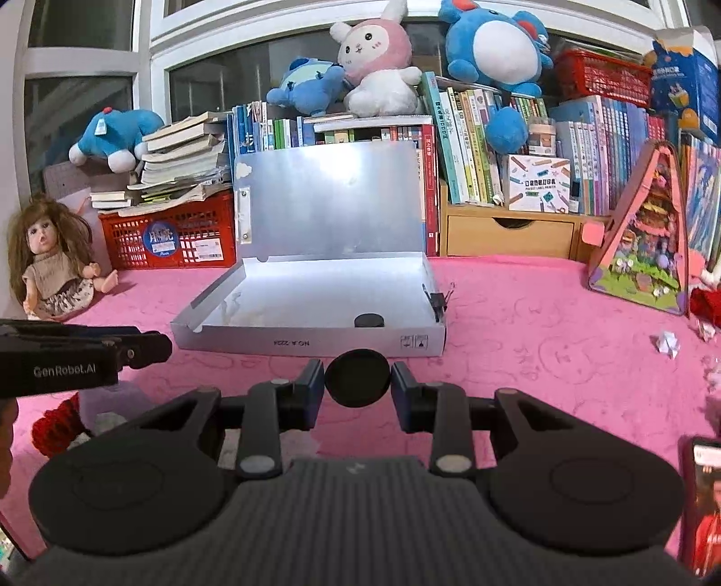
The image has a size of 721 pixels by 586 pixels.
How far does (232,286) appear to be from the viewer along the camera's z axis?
49.7 centimetres

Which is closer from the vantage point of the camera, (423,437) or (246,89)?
(423,437)

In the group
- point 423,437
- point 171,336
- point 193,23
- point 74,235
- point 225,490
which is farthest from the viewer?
point 193,23

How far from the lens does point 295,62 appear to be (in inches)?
22.89

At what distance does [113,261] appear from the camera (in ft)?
2.169

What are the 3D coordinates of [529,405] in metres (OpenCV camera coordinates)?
(0.045, 0.031, 0.076)

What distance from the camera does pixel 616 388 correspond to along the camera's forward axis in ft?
0.793

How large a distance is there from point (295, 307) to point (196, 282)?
237 mm

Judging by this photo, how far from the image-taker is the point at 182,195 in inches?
18.96

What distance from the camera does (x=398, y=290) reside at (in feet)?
1.498

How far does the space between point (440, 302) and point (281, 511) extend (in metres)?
0.329

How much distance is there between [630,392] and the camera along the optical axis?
0.760 feet

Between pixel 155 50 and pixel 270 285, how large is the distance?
0.824 metres

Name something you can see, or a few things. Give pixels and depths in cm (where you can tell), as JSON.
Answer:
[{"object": "doll", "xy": [50, 262]}, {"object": "black binder clip", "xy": [436, 301], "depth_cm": 35.7}, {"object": "pink toy house", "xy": [645, 253], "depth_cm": 35.8}]

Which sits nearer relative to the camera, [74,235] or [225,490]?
[225,490]

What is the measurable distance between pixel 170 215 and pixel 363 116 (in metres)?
0.422

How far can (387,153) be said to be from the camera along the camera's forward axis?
0.538 meters

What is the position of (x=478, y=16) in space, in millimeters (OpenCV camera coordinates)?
(226, -506, 443)
